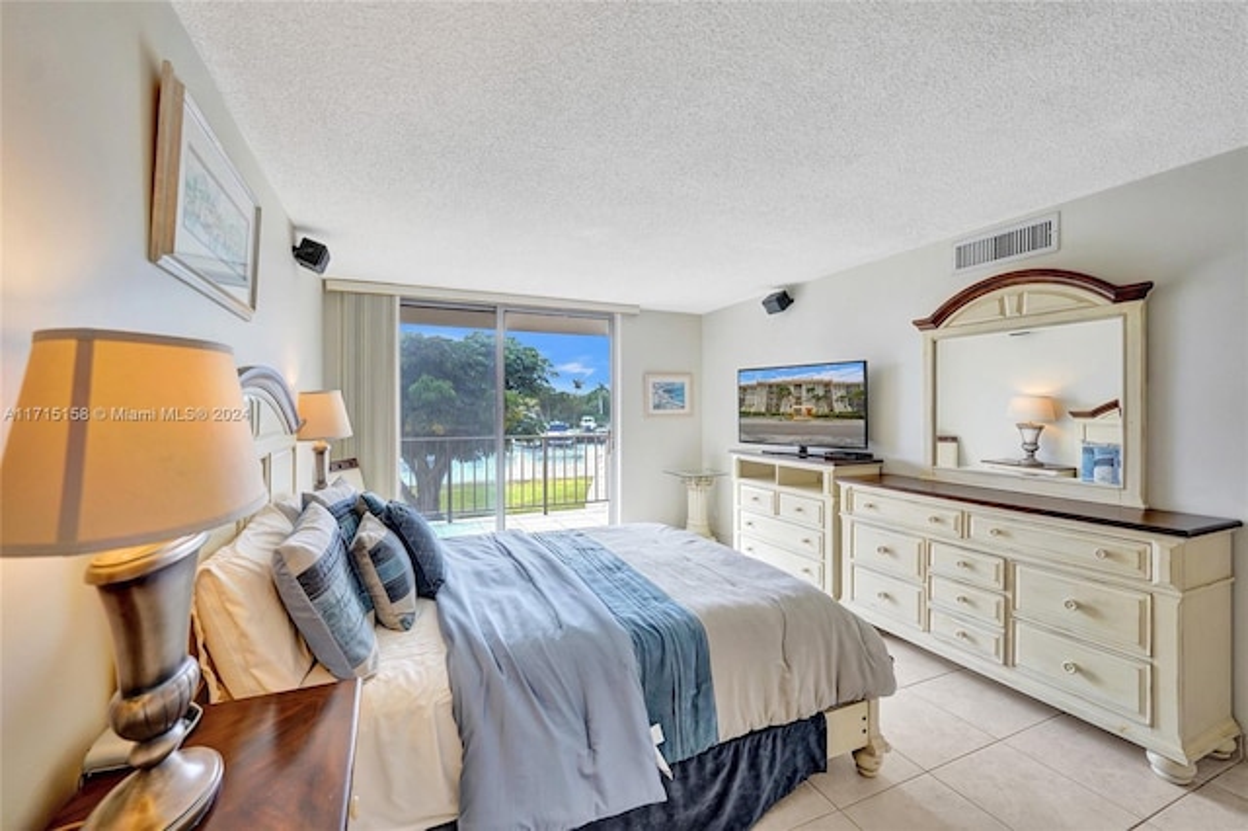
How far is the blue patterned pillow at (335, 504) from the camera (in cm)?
203.2
